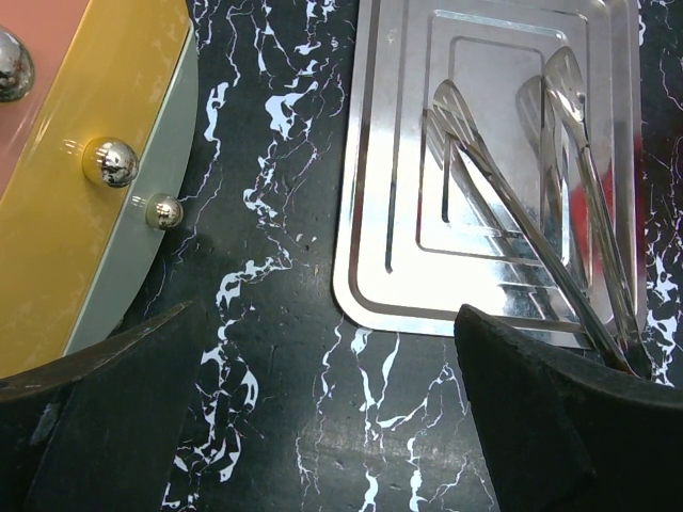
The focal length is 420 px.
Could you estimate how far the spot at pixel (504, 163) is from the camera, in cm? No need to be exact. Write numbers in words.
Answer: thirty-six centimetres
What's the extra depth of the spot at pixel (97, 67) beyond the spot at pixel (16, 72), in cm? No need to be exact. Write numbers in words.
Answer: five centimetres
Estimate the camera's range to the spot at pixel (153, 106). (Unit: cm) No need to be exact. Write numbers in words.
Answer: twenty-two centimetres
